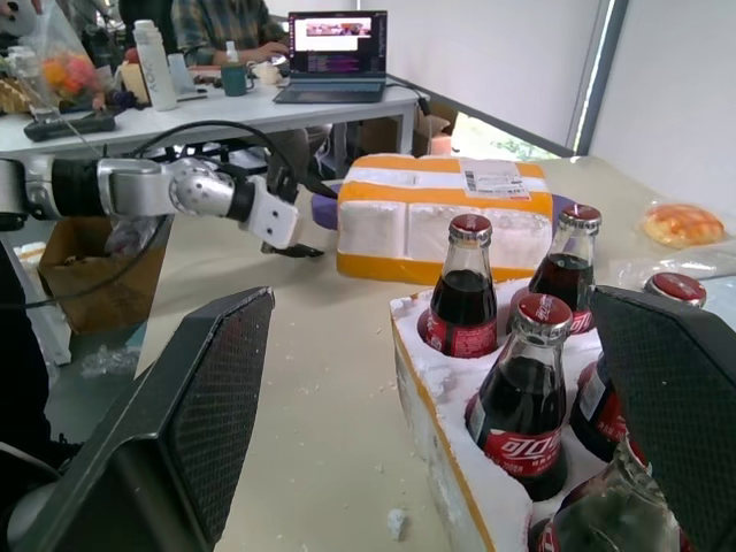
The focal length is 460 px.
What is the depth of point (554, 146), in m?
1.048
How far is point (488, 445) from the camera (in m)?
0.257
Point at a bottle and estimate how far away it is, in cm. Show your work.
Pixel: (514, 414)
Opposite edges: (475, 395), (564, 398)
Apparent size = √((564 - 475)² + (398 - 395)²) = 89 px
Real size ≈ 4.9 cm
Depth = focal length × real size / apparent size = 460 × 4.9 / 89 = 25.3 cm
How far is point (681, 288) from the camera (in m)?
0.238
